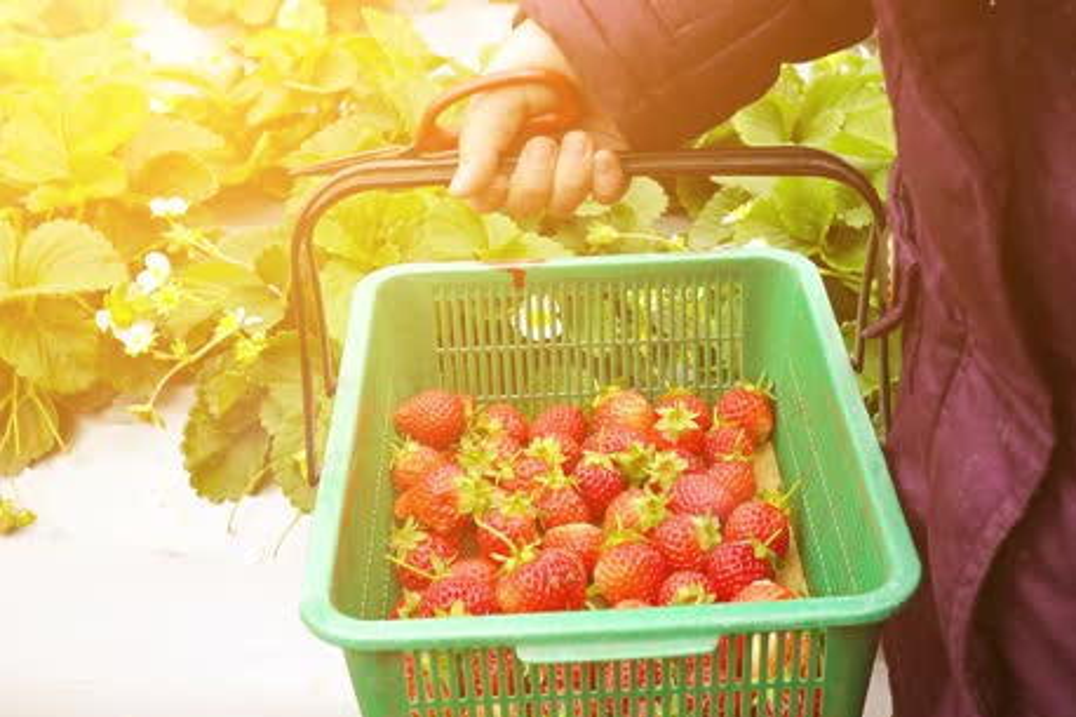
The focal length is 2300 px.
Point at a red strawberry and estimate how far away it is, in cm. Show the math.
Location: (543, 584)
Opposite edges: (496, 598), (583, 574)
Span in the image = √((583 − 496)² + (598 − 574)²) = 90 px
True span ≈ 4.1 cm
Distance from the camera = focal length × true span ÷ span in the image = 2300 × 4.1 ÷ 90 = 104.8 cm
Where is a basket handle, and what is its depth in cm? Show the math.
Location: (633, 165)
Opposite edges: (294, 264), (882, 217)
Span in the image = √((882 − 294)² + (264 − 217)²) = 590 px
True span ≈ 25.6 cm
Distance from the camera = focal length × true span ÷ span in the image = 2300 × 25.6 ÷ 590 = 99.8 cm
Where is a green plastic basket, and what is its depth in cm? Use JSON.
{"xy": [609, 659], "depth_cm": 89.8}
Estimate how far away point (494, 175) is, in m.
1.00
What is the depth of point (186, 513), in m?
1.30
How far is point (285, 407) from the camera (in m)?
1.36
